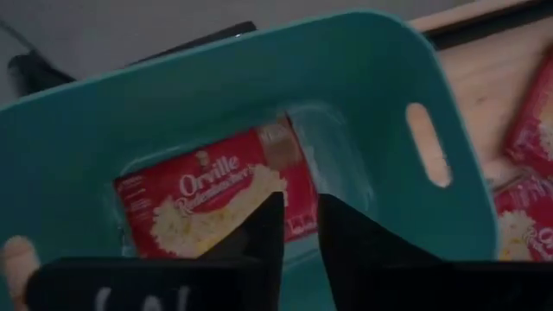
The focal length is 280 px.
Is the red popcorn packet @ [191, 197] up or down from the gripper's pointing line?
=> down
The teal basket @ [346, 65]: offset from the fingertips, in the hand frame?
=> 42 millimeters right, 50 millimeters up and 128 millimeters forward
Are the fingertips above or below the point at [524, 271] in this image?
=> above
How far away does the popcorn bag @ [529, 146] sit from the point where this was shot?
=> 285 millimeters
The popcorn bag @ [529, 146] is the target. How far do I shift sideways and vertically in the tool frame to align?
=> 248 millimeters right and 30 millimeters down
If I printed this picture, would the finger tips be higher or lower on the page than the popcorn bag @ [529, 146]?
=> lower
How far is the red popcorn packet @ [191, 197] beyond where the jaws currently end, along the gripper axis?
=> 126 millimeters
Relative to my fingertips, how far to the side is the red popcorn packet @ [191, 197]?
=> 88 millimeters left
